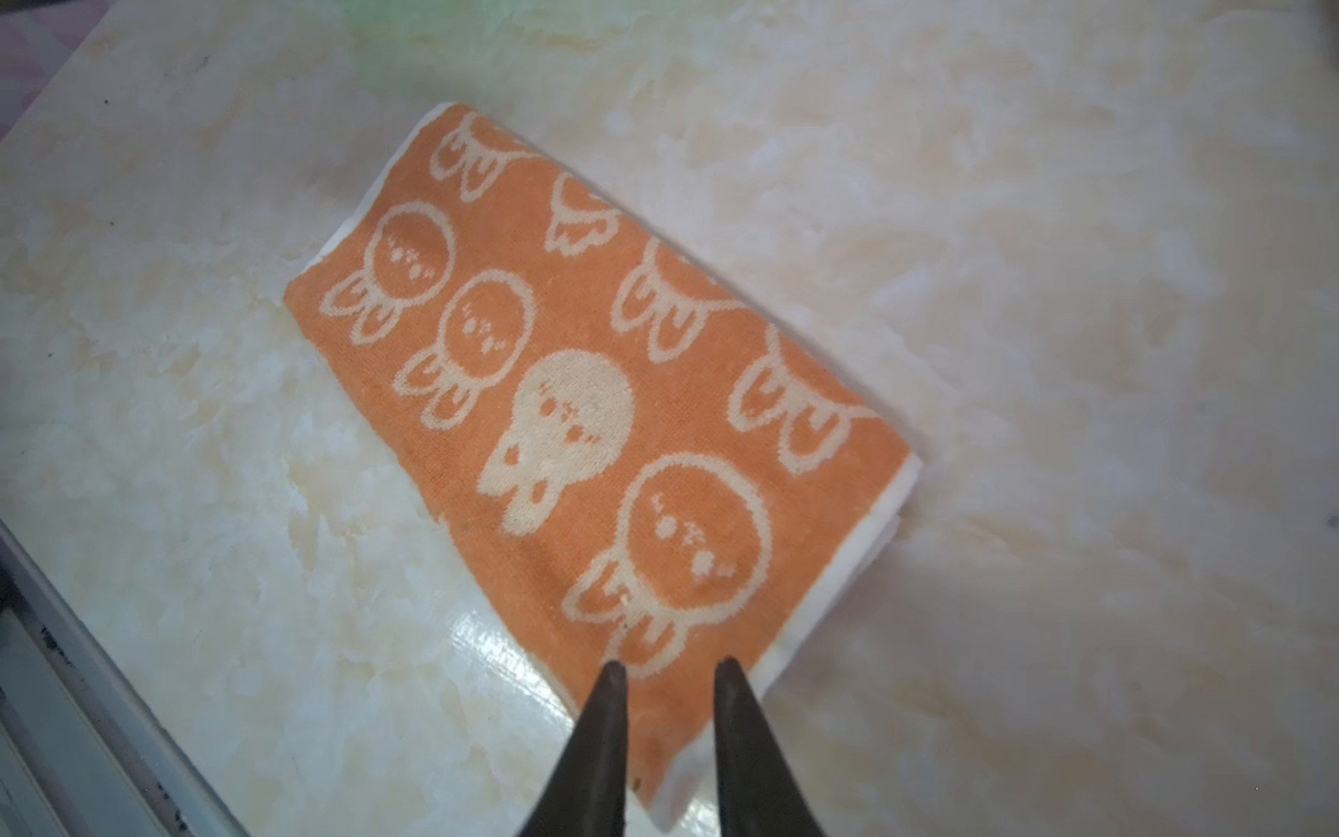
> What's the actual width across the towel at column 601, row 391?
[1] 22.6 centimeters
[2] 70.9 centimeters
[3] 12.7 centimeters
[4] 40.0 centimeters
3
